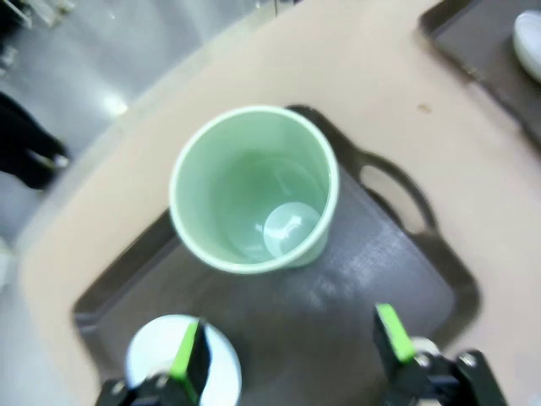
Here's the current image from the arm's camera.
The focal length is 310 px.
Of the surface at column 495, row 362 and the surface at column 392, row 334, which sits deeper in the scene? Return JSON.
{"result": "surface at column 495, row 362"}
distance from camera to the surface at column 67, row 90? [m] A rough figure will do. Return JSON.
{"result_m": 1.54}
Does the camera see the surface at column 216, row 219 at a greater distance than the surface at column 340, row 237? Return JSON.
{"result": false}
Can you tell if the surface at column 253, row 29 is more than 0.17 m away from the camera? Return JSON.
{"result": true}
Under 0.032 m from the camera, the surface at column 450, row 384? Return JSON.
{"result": false}
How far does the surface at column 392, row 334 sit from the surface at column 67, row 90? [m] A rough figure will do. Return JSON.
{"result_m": 2.08}
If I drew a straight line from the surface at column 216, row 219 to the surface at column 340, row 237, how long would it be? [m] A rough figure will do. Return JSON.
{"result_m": 0.14}
